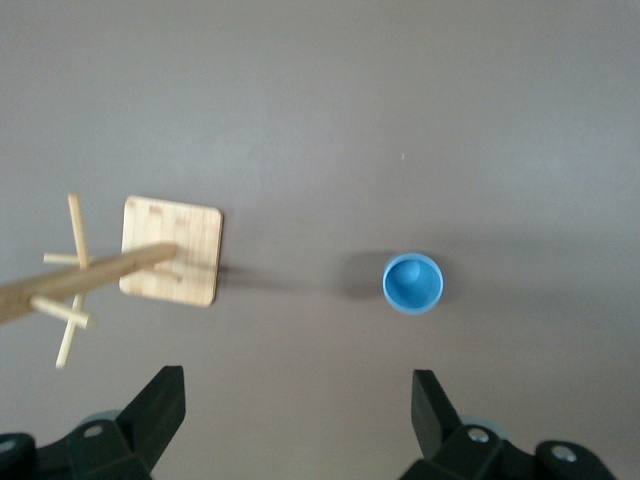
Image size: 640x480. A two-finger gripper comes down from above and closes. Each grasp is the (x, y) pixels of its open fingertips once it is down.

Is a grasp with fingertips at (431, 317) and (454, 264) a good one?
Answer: No

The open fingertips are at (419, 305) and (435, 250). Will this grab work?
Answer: No

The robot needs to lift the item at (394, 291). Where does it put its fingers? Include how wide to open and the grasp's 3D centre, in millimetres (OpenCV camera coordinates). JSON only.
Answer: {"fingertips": [[383, 295], [441, 267]], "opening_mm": 90, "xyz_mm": [125, 53, 548]}

